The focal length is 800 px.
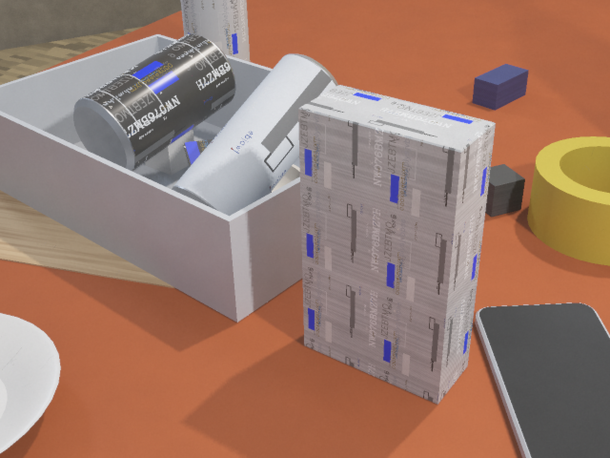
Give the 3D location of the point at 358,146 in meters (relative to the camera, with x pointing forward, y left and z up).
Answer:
(0.397, -0.027, 0.041)

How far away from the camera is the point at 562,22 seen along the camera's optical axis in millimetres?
1025

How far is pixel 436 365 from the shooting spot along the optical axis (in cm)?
43.3

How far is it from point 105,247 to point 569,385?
0.334 meters

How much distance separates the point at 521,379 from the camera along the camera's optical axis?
45.1cm

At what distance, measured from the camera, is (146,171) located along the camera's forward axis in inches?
26.93

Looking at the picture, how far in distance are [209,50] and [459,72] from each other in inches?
13.47

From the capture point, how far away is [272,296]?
0.531 meters

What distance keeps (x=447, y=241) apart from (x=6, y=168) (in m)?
0.400

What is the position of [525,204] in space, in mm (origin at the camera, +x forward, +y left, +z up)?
(633, -175, 19)

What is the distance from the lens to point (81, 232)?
23.70 inches

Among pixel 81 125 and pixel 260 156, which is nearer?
pixel 260 156

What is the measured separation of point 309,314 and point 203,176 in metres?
0.117

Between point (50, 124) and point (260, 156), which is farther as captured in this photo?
point (50, 124)

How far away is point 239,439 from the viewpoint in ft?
1.405

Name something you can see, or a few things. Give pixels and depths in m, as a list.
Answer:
- box (392, 235): 0.410 m
- can (256, 138): 0.531 m

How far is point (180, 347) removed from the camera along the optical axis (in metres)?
0.493

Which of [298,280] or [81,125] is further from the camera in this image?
[81,125]
